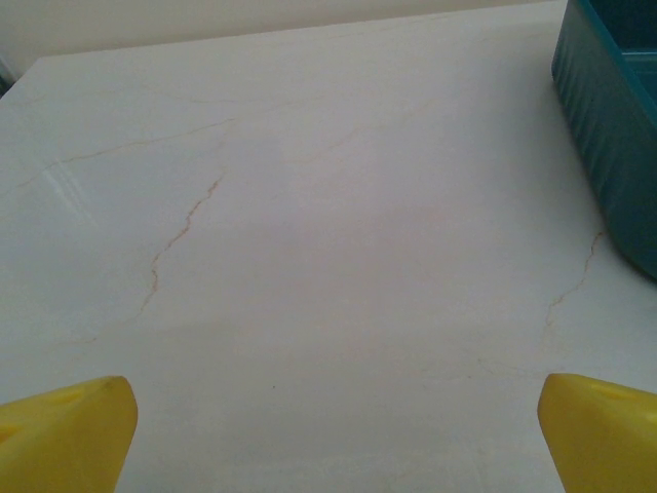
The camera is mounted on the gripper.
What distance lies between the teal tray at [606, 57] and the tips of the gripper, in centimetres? Roughly 19.7 cm.
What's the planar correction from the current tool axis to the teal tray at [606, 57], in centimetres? 12.5 cm to the right, 7.1 cm up.
